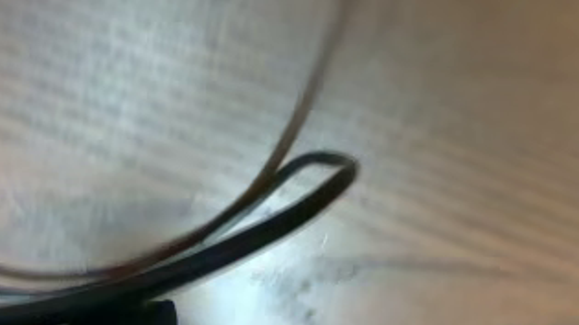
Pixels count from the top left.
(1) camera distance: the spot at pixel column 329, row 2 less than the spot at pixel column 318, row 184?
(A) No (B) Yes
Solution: B
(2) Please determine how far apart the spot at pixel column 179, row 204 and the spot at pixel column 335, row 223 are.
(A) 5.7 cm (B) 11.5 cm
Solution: A
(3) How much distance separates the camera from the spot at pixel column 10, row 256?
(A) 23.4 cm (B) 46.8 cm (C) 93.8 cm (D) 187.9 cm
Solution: A
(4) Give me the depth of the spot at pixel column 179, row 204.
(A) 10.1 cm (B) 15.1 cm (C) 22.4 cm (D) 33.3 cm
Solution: C
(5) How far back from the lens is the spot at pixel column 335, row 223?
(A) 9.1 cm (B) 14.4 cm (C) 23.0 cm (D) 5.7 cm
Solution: C
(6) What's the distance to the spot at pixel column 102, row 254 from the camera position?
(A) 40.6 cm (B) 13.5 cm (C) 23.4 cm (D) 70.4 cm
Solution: C
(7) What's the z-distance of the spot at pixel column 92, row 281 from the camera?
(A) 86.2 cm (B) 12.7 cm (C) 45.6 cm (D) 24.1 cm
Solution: D
